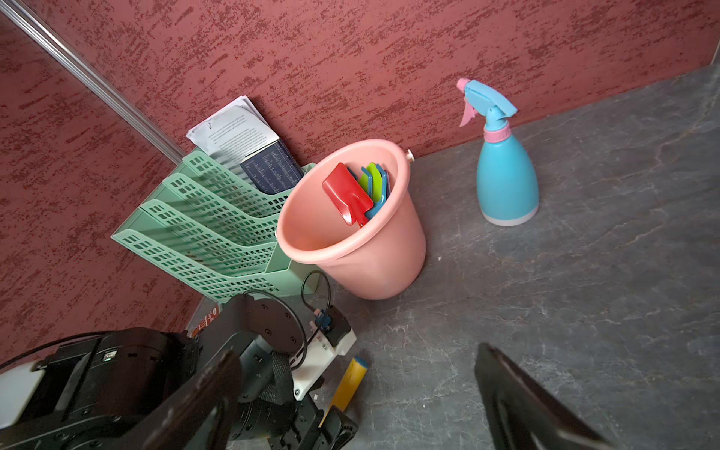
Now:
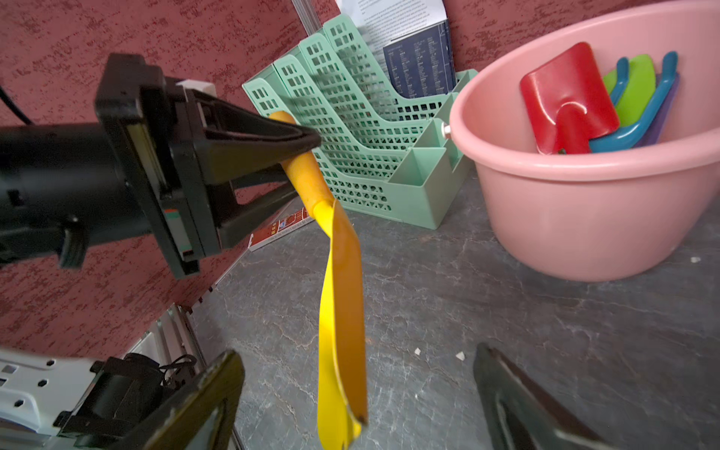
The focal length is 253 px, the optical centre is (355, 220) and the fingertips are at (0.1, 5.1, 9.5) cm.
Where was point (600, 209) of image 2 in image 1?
[376, 256]
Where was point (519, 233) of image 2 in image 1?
[351, 284]
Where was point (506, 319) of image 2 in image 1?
[363, 341]
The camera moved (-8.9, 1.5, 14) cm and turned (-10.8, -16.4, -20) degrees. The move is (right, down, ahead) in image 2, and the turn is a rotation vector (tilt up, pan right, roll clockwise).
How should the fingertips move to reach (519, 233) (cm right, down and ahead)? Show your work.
Match in image 1: (351, 284)
Lens distortion: small
Without the rotation = (351, 284) rotated by (10.8, 16.4, 20) degrees = (409, 244)
Disparity in x = 409 - 519 = -110 px
Pixels from centre = 409 - 355 = 54 px
Depth = (focal length · move right - pixels from centre · move ahead) / disparity = (253 · (-8.9) - 54 · 14) / (-110) = (-2251.7 - 756) / (-110) = -3007.7 / (-110) = 27.3 cm
Right of the camera = (x - centre x) · depth / focal length = (519 - 355) · 27.3 / 253 = 17.7 cm
Down from the camera = (y - centre y) · depth / focal length = (233 - 220) · 27.3 / 253 = 1.4 cm
From the fingertips = (right, down, depth) - fingertips = (17.7, 1.4, 27.3) - (0.1, 5.1, 9.5) = (17.6, -3.7, 17.8) cm
If I closed now, would that point be between the fingertips? no
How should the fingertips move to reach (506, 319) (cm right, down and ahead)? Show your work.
Match in image 1: (363, 341)
Lens distortion: small
Without the rotation = (363, 341) rotated by (10.8, 16.4, 20) degrees = (401, 298)
Disparity in x = 401 - 506 = -105 px
Pixels from centre = 401 - 355 = 46 px
Depth = (focal length · move right - pixels from centre · move ahead) / disparity = (253 · (-8.9) - 46 · 14) / (-105) = (-2251.7 - 644) / (-105) = -2895.7 / (-105) = 27.6 cm
Right of the camera ≈ 16.6 cm
Down from the camera ≈ 10.1 cm
From the fingertips = (right, down, depth) - fingertips = (16.6, 10.1, 27.6) - (0.1, 5.1, 9.5) = (16.5, 5.0, 18.1) cm
If I closed now, would that point be between the fingertips? no
